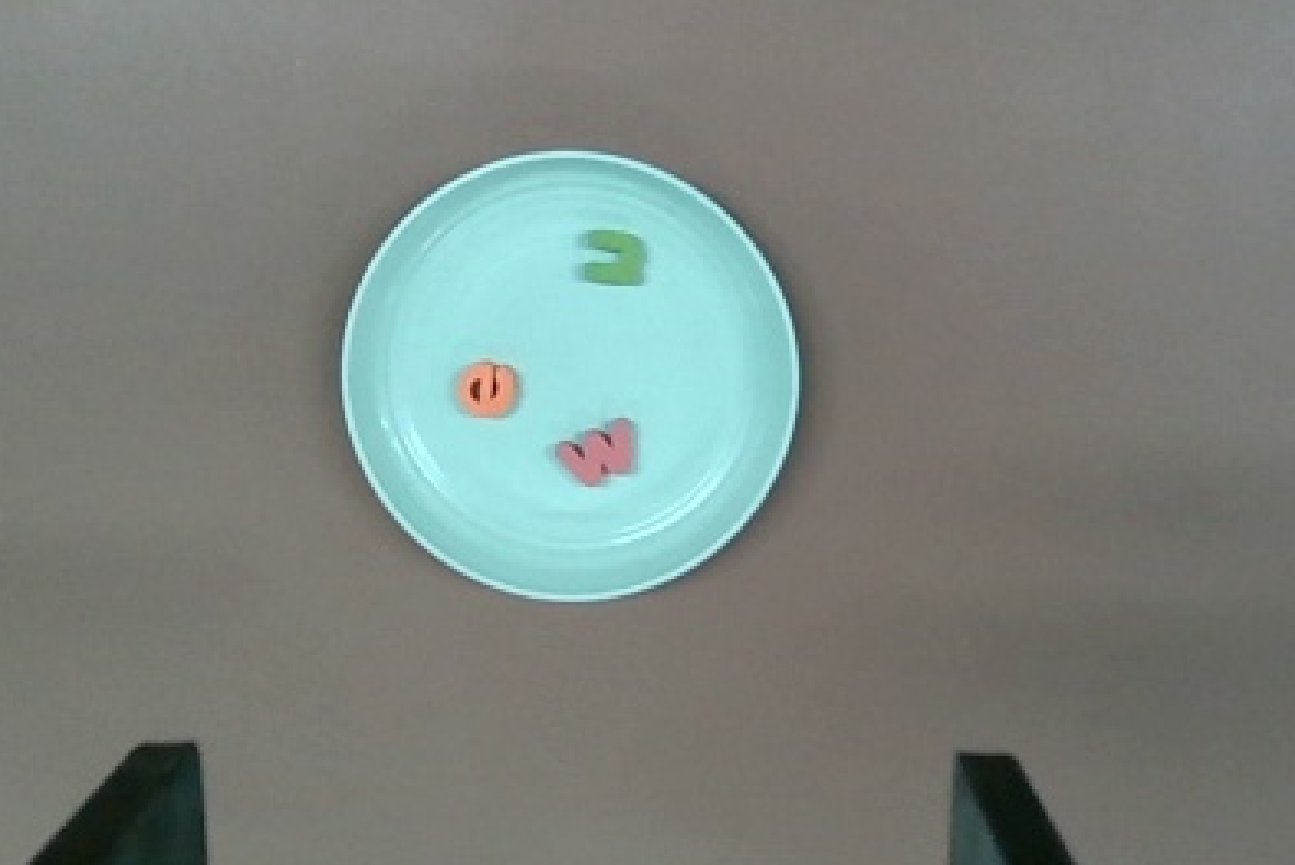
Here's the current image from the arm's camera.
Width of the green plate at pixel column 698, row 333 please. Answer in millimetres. 201 millimetres
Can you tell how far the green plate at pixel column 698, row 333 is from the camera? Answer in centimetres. 56.9 centimetres
